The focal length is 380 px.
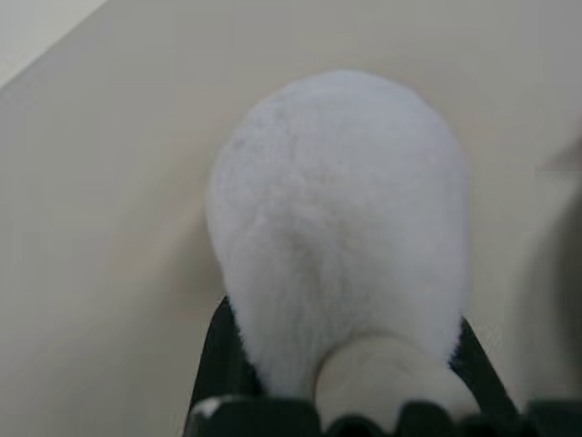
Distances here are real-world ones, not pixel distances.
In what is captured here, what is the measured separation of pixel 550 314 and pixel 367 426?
0.208ft

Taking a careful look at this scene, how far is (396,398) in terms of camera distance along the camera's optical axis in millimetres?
84

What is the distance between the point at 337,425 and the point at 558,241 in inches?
3.34

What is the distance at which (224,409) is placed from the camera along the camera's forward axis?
73 millimetres

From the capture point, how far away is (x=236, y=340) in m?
0.07

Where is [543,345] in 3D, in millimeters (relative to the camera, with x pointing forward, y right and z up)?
(98, 67, -34)

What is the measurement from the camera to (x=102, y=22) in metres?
0.24

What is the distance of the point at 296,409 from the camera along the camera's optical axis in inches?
2.95

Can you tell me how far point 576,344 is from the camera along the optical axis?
0.321 ft

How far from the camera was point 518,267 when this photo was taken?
107 mm

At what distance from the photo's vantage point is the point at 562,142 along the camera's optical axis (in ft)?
0.40

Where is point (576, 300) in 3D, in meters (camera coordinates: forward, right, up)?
(0.102, 0.079, -0.023)

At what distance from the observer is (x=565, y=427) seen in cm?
6.6

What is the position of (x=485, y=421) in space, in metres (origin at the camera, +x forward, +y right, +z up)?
(0.071, 0.038, -0.039)
